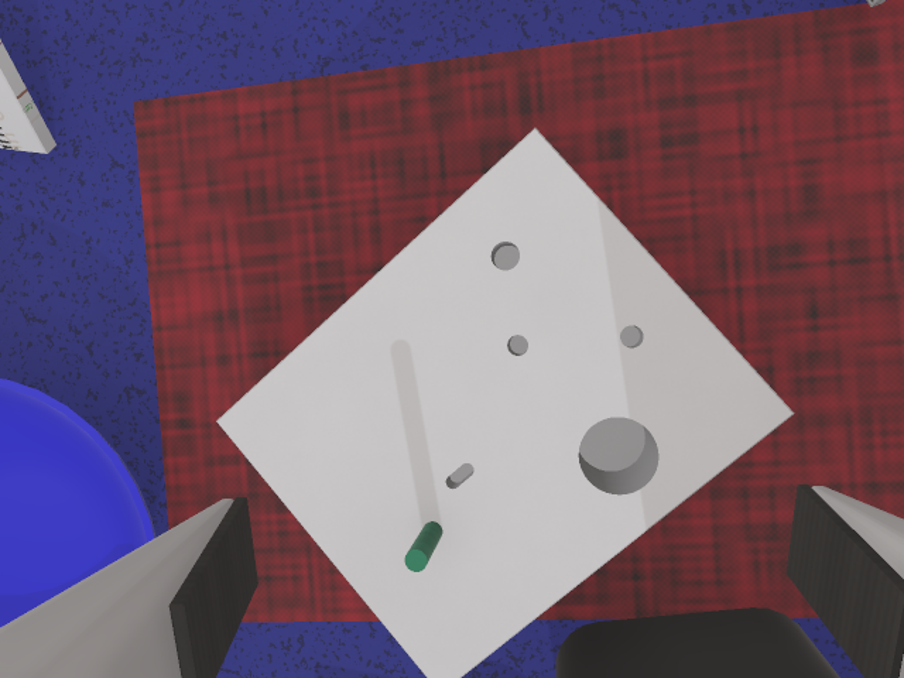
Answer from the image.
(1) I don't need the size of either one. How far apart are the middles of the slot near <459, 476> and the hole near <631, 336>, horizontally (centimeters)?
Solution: About 6.6 centimeters
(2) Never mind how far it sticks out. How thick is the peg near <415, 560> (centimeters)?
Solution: About 0.6 centimeters
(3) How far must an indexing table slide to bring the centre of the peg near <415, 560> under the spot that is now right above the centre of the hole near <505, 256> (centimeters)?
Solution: About 8.7 centimeters
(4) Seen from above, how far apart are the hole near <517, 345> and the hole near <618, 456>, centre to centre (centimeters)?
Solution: About 4.4 centimeters
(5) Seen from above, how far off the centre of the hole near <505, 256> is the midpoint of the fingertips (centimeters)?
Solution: About 5.7 centimeters
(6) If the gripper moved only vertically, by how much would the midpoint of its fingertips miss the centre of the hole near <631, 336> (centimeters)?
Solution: About 4.3 centimeters
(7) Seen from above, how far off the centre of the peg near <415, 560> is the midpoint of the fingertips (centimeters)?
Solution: About 4.2 centimeters
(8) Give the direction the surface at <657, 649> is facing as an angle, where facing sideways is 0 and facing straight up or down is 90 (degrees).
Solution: About 0°
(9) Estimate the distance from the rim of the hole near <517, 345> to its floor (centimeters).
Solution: About 1.2 centimeters
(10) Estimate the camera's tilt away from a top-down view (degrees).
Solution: About 9°
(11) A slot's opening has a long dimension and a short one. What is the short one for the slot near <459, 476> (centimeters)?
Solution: About 0.4 centimeters
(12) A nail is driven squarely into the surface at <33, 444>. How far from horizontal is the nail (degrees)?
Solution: About 68°
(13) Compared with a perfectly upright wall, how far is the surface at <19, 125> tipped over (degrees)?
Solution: About 43°
